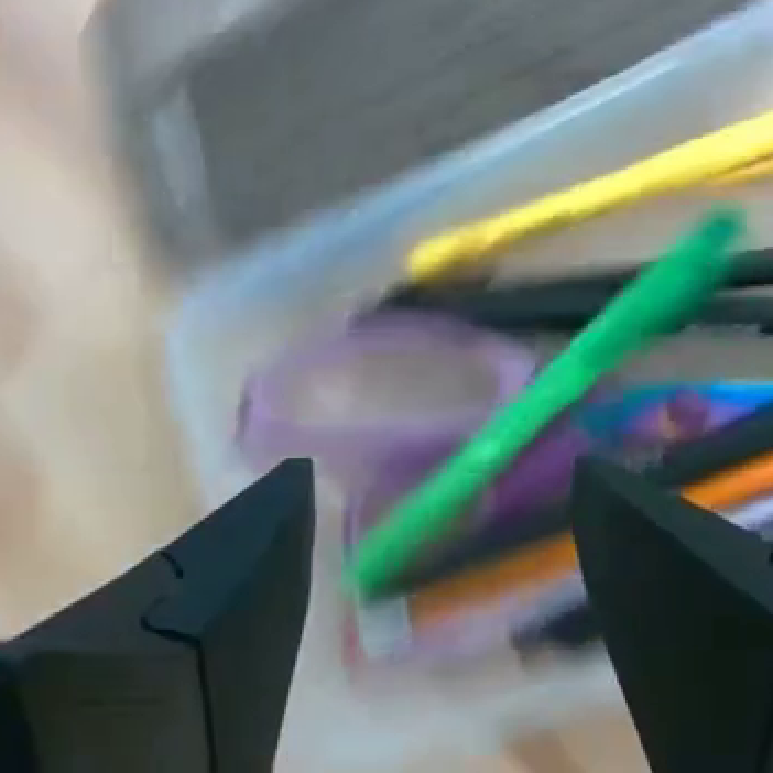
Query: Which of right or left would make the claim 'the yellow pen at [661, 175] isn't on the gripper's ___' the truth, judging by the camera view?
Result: Left
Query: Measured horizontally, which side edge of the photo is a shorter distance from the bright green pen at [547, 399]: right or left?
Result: Right
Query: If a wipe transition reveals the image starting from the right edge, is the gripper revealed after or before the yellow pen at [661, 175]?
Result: After
